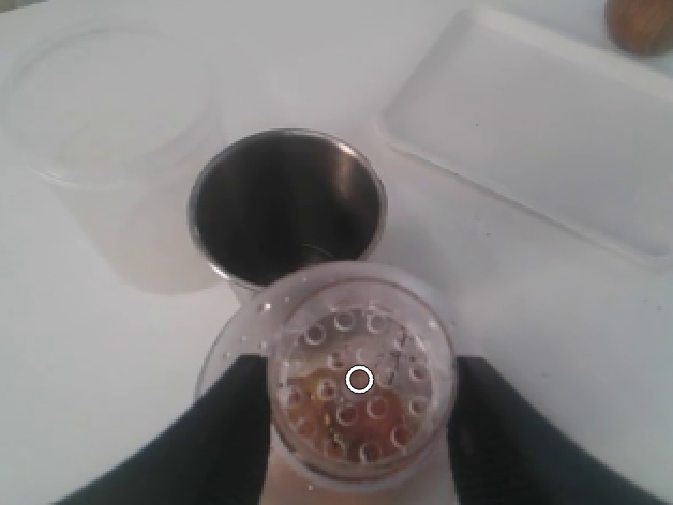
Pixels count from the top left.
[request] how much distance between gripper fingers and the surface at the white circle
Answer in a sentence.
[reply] From the fingertips, the distance to the surface at the white circle comes to 0.6 inches.
